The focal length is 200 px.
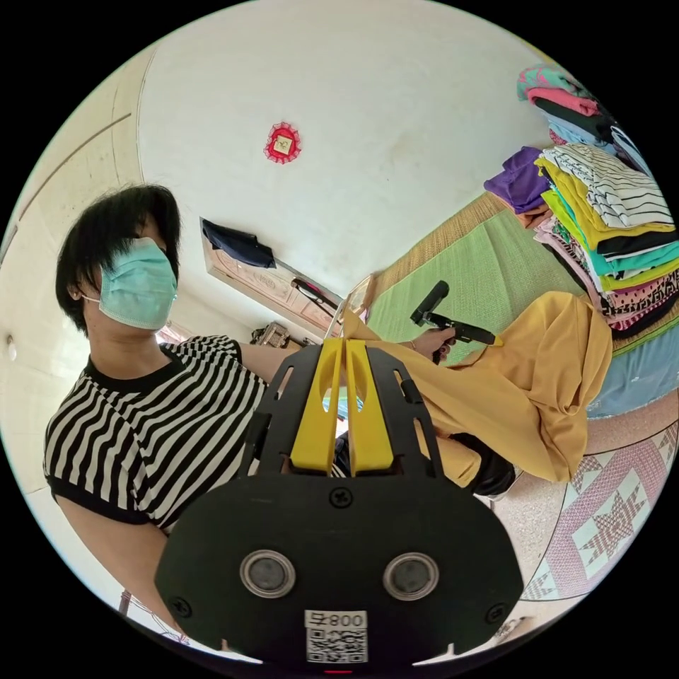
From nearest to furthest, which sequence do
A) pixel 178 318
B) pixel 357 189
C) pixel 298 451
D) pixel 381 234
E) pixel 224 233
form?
pixel 298 451 → pixel 357 189 → pixel 381 234 → pixel 224 233 → pixel 178 318

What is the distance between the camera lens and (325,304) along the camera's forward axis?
217.0 centimetres

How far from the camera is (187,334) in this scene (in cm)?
322.5

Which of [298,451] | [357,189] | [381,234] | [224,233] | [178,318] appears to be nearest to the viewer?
[298,451]

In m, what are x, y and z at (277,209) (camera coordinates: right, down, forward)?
(-0.541, -1.135, 1.390)

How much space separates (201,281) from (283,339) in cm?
188.7

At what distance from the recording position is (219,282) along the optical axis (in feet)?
8.984

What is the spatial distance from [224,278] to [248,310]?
2.445 feet

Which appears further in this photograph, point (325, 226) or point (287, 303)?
point (287, 303)

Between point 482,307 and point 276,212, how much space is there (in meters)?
1.666

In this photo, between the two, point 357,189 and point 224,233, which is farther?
point 224,233

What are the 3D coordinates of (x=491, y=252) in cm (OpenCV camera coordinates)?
(62.1, -37.7, 62.0)

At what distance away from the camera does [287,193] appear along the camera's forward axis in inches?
48.46

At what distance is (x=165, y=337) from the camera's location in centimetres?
299.3

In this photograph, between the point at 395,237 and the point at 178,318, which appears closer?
the point at 395,237

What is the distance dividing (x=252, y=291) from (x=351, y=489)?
3.232m

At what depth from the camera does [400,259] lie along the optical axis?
1434 mm

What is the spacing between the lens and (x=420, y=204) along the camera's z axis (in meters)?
1.027

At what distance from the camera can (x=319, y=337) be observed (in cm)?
316.6

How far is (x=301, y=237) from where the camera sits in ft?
5.240

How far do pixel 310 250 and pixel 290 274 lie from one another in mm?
480

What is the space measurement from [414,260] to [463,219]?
43.4 centimetres

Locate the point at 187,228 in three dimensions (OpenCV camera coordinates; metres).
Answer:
(-1.956, -1.467, 1.792)
